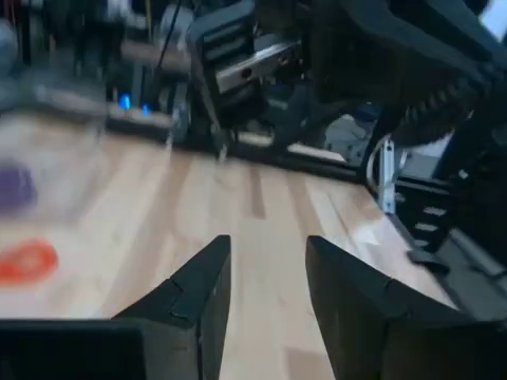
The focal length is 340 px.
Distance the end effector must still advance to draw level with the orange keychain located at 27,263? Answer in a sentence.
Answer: Projected onto the approach axis, the distance from the fingertips to the orange keychain located at 27,263 comes to 19.2 centimetres.
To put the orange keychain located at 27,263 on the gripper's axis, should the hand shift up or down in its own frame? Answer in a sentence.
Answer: For pointing at the orange keychain located at 27,263, the required vertical shift in the gripper's own frame is down.
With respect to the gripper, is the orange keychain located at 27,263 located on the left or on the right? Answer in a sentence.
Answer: Measured against the claw, the orange keychain located at 27,263 lies left.
